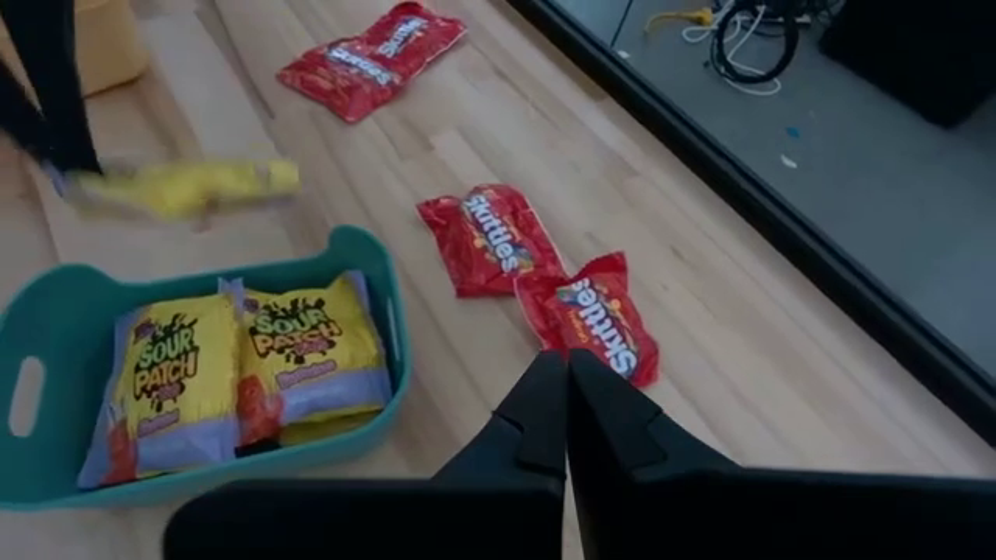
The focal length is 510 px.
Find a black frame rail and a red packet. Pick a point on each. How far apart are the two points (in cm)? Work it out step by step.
Black frame rail: pixel (939, 364), depth ≈ 28.7 cm
Red packet: pixel (582, 316), depth ≈ 27.5 cm
Offset across the image ≈ 20.9 cm
Depth offset = 28.7 - 27.5 = 1.2 cm
Total distance = sqrt(offset across the image^2 + depth offset^2) = sqrt(20.9^2 + 1.2^2) = 20.9 cm
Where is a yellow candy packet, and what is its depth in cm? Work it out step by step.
Pixel: (316, 380)
Opposite edges: (242, 363), (383, 350)
Span in pixels = sqrt((383 - 242)^2 + (363 - 350)^2) = 142 px
True span ≈ 6.0 cm
Distance = focal length * true span / span in pixels = 510 * 6.0 / 142 = 21.5 cm
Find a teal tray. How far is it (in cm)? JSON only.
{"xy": [56, 321], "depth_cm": 21.7}
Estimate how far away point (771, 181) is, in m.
1.59
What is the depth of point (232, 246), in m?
0.30
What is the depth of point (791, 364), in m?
0.29
